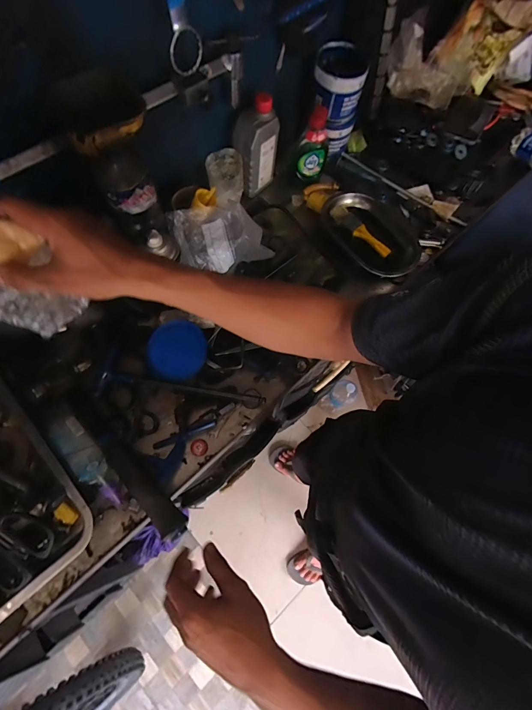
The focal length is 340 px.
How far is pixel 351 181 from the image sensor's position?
2.510ft

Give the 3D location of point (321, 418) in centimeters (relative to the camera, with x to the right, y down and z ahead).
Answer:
(22.8, 25.8, 139.3)

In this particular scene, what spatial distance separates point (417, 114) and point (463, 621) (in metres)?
0.917

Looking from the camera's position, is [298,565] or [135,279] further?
[298,565]

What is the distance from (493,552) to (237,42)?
680mm

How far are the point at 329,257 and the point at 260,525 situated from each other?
1063mm

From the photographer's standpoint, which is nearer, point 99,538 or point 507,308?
point 507,308

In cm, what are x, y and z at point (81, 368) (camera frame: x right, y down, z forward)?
(-30.9, 2.3, 57.3)

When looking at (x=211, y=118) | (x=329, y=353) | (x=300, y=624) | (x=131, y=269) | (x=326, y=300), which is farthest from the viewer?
(x=300, y=624)

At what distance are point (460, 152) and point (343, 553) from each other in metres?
0.811

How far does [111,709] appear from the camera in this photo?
110.1 cm

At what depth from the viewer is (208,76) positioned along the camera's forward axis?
1.659ft

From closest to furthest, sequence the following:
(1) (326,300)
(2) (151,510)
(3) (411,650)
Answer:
(3) (411,650)
(1) (326,300)
(2) (151,510)

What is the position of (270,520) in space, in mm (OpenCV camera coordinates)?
(19, 636, 1316)

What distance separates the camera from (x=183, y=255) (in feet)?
2.002

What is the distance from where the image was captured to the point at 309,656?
1.130 metres

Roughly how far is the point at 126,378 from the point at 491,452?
0.522 m

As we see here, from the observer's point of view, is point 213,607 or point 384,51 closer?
point 213,607

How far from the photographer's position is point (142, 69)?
1.515 ft

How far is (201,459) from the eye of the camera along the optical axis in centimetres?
55.9

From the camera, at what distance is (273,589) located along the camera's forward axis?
122.9cm

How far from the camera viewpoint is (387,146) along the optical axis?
749 millimetres

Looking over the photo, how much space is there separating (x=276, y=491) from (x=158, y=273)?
118.6 cm
